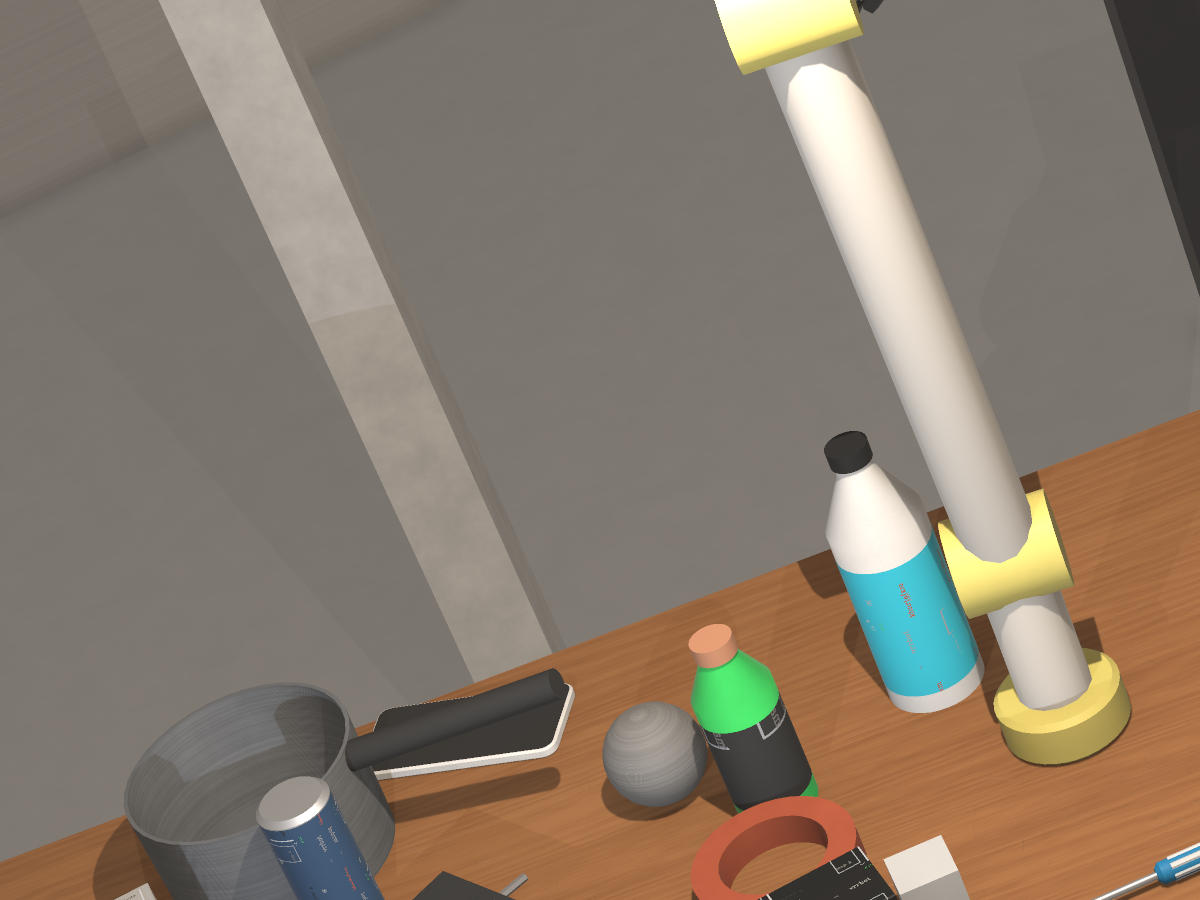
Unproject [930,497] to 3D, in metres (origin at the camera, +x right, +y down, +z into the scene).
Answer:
(0.371, 0.053, 4.766)

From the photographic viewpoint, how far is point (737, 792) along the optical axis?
2.842 m

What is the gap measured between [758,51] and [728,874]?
664mm

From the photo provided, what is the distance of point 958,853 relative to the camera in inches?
108.74

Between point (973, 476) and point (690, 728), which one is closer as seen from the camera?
point (973, 476)

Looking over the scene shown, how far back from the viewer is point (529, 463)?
5.116 meters

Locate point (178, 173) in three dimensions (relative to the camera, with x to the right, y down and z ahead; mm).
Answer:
(-604, -396, 6072)

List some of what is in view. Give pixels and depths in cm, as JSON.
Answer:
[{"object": "bottle", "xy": [746, 723], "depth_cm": 280.2}]

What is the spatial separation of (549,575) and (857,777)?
2056 millimetres

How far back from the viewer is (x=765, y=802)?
283.6cm

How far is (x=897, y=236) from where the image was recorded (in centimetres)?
251.1

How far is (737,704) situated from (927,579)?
15.9 centimetres

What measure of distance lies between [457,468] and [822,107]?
1742 mm

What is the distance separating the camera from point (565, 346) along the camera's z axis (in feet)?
17.419

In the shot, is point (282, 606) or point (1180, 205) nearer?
point (1180, 205)

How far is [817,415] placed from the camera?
498.3 cm

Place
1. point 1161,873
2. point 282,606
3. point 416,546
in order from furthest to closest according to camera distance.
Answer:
point 282,606, point 416,546, point 1161,873

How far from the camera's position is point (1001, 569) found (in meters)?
2.722
